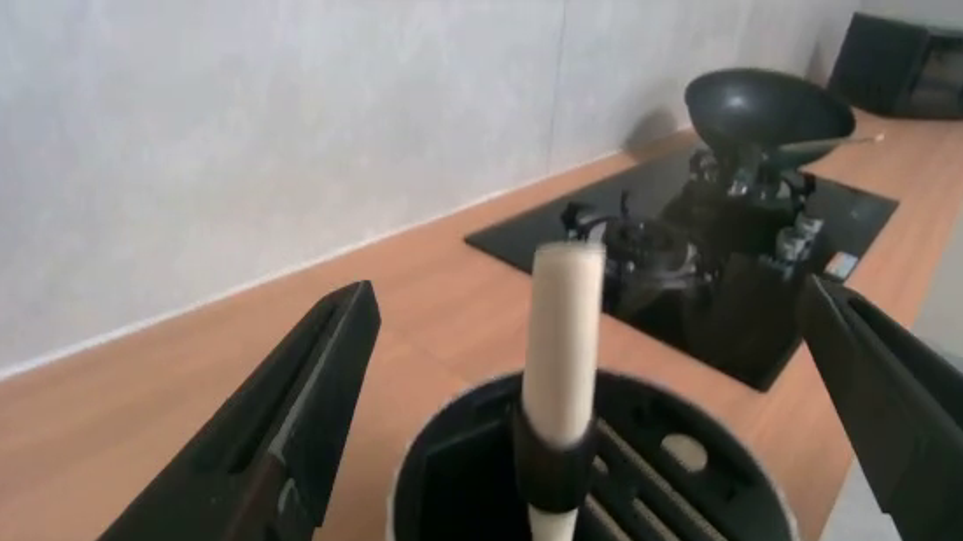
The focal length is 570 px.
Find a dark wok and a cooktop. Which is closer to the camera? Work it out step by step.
Dark wok: at (762, 111), depth: about 97.2 cm
Cooktop: at (715, 245), depth: about 74.5 cm
Depths: 74.5 < 97.2
Closer to the camera: cooktop
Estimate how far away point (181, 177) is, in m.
0.530
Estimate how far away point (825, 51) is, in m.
1.605
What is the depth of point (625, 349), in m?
0.582
